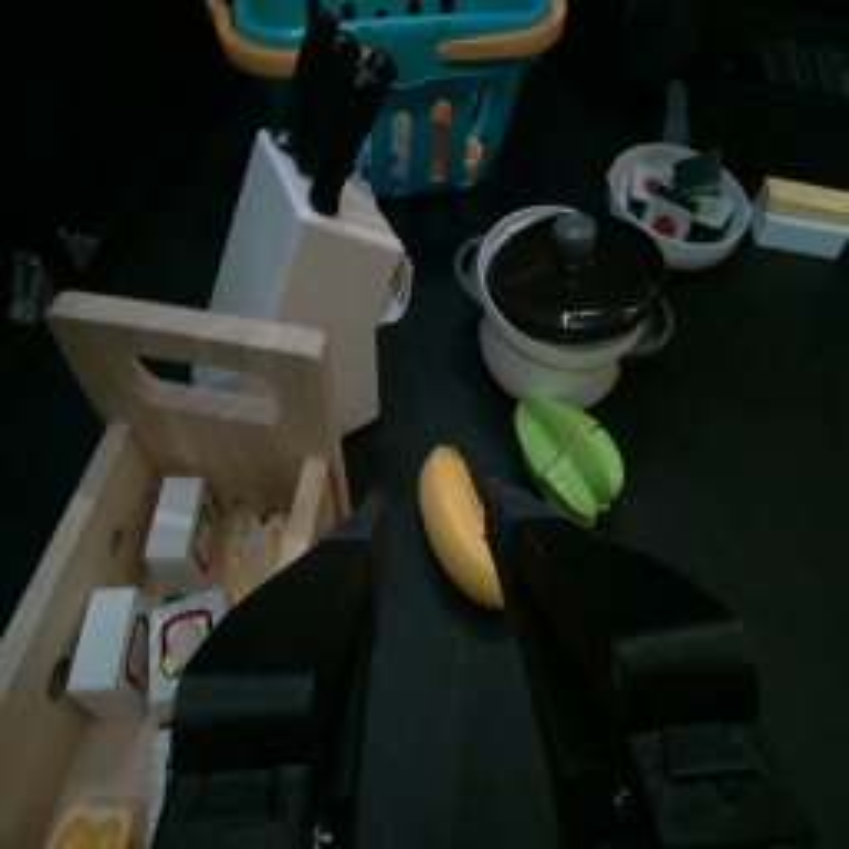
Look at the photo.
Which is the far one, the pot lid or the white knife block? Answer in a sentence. Of the pot lid and the white knife block, the more distant from the viewpoint is the pot lid.
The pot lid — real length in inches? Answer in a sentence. The longest side of the pot lid is approximately 4.0 in.
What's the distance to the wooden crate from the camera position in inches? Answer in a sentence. From where the picture was taken, the wooden crate is about 9.4 in away.
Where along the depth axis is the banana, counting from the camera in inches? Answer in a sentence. By my estimate, the banana is 10.7 in from the camera.
